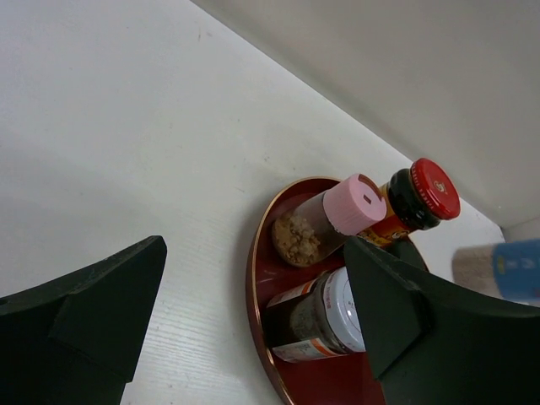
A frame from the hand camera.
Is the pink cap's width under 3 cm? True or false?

false

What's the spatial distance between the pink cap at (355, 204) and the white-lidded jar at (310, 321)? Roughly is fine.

10 cm

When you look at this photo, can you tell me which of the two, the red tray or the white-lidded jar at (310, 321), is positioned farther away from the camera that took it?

the red tray

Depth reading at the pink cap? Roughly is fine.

27 cm

